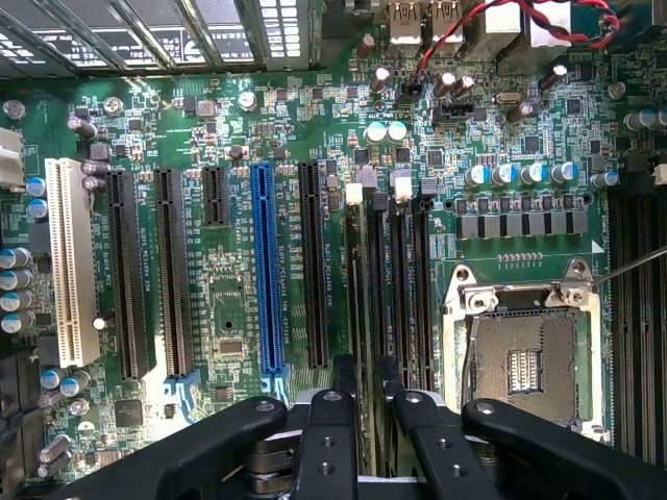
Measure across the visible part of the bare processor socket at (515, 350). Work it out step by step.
True span: about 7.7 cm
Edge pixels: (443, 353), (599, 347)
Span in the image = sqrt((599 - 443)^2 + (353 - 347)^2) = 156 px
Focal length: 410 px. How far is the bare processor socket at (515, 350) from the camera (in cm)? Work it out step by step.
Depth = focal length * true span / span in the image = 410 * 7.7 / 156 = 20.2 cm
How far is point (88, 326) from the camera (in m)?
0.173
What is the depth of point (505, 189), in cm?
19.0
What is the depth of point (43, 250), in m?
0.177
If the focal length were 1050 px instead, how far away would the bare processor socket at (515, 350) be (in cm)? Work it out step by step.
Depth = focal length * true span / span in the image = 1050 * 7.7 / 156 = 51.8 cm
